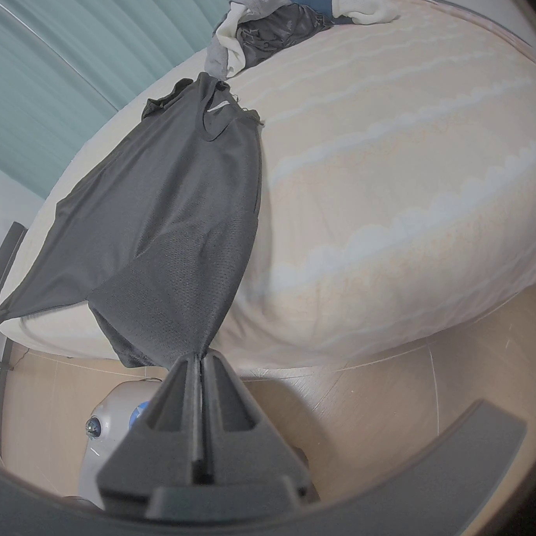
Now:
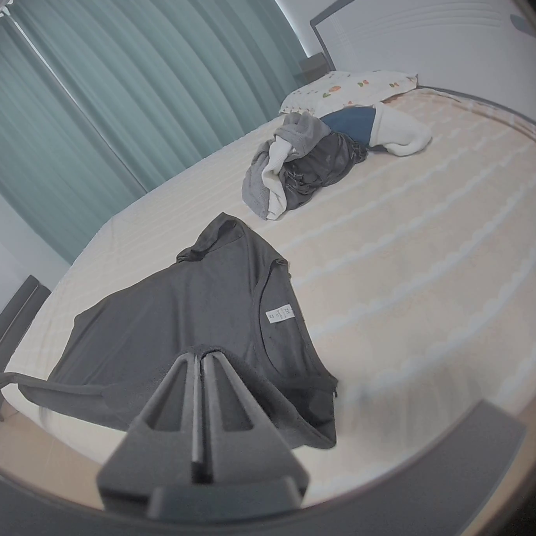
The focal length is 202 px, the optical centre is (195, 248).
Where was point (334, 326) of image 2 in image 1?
[286, 115]
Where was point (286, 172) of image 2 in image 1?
[243, 31]
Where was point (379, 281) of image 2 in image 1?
[333, 83]
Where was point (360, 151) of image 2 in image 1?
[324, 21]
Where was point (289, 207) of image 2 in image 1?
[248, 63]
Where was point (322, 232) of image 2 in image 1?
[278, 70]
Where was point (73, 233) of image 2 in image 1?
[50, 170]
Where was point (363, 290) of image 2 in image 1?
[316, 90]
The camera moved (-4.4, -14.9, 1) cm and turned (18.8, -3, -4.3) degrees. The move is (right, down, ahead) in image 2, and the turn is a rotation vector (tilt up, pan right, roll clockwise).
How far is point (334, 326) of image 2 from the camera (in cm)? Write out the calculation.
Same point in image 1: (286, 115)
Lens distortion: too large to triangulate
Depth by eye ≈ 18.7 cm
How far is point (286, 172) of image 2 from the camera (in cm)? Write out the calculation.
Same point in image 1: (243, 31)
Lens distortion: too large to triangulate
Depth by eye ≈ 35.7 cm
